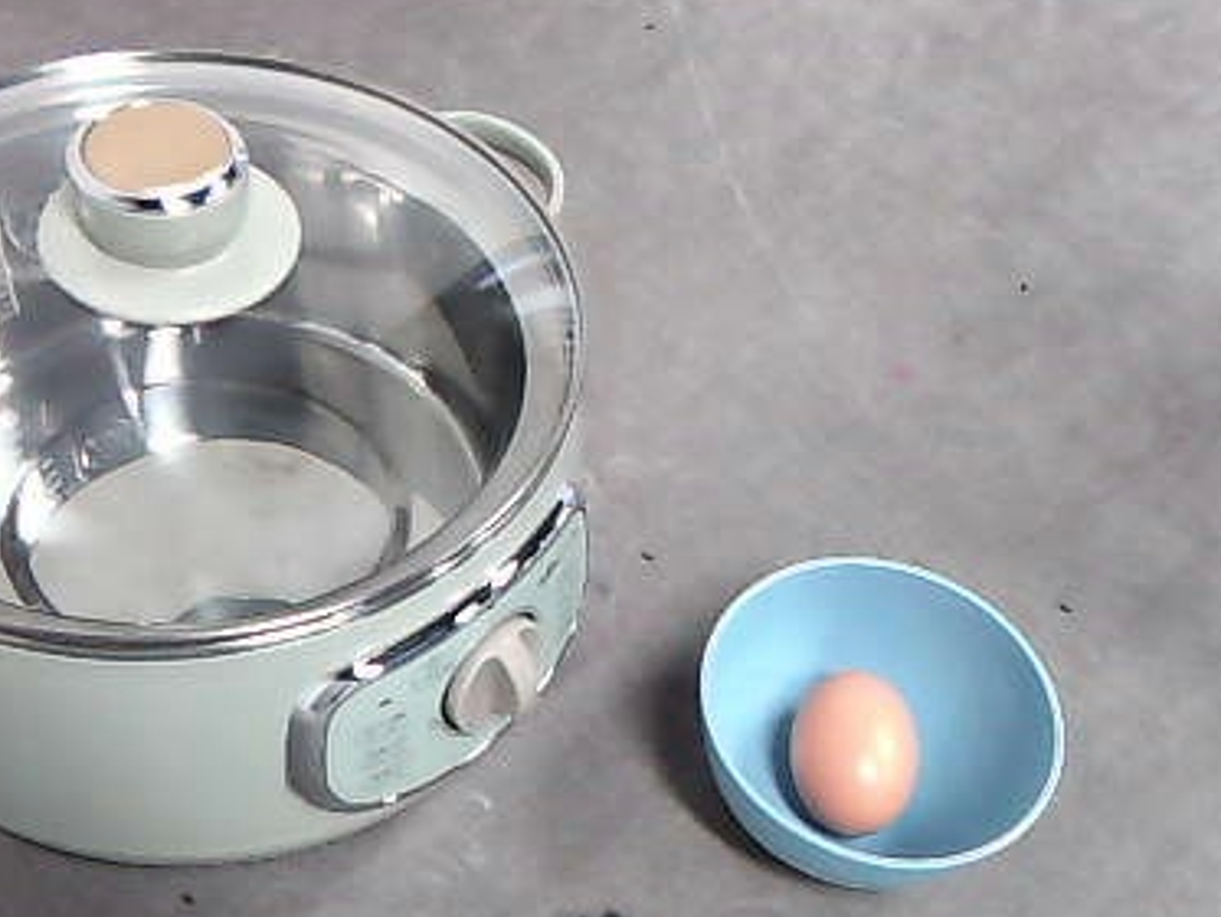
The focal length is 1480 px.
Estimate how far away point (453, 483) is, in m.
0.54
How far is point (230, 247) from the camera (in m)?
0.41
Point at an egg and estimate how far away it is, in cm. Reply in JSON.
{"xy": [856, 751], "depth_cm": 48.9}
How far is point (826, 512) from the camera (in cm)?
60.1
